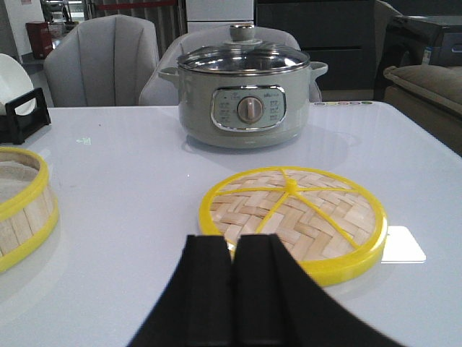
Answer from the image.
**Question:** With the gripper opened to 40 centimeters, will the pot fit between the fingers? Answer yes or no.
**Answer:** Yes

